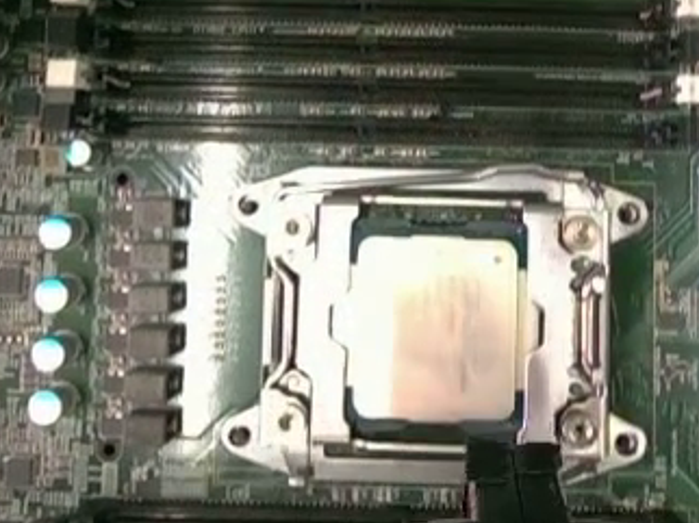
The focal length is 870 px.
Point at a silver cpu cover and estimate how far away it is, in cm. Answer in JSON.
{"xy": [435, 298], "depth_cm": 20.4}
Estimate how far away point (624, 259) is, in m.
0.213
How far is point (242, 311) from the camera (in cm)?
21.1
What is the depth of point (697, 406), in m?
0.210
